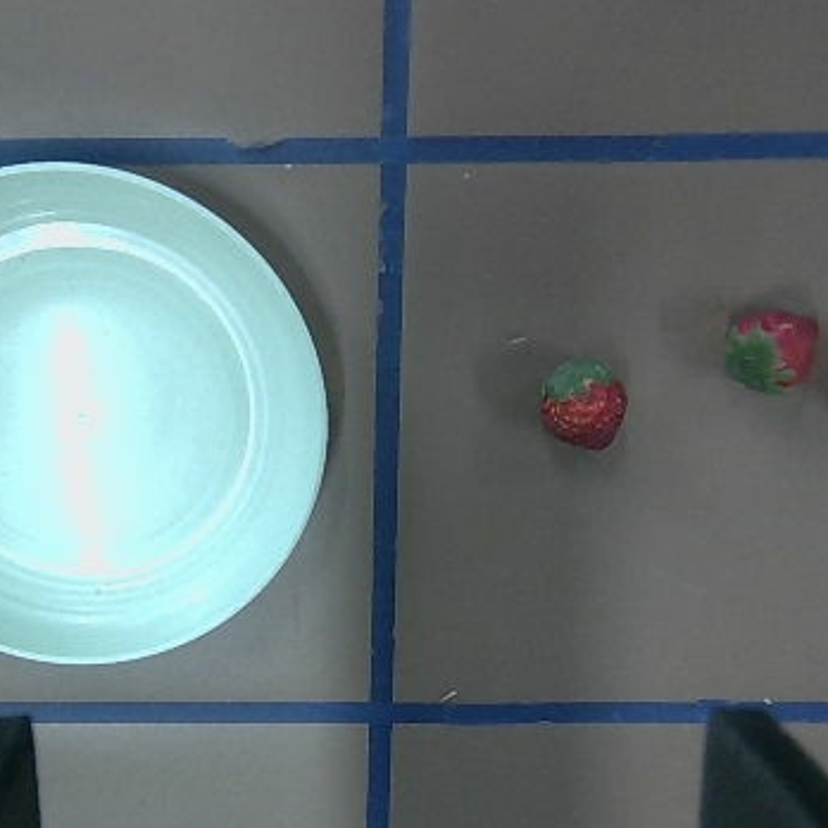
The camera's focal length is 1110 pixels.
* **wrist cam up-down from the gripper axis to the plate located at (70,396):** Up 7mm
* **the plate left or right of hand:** Left
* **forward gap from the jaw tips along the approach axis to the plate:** 291mm
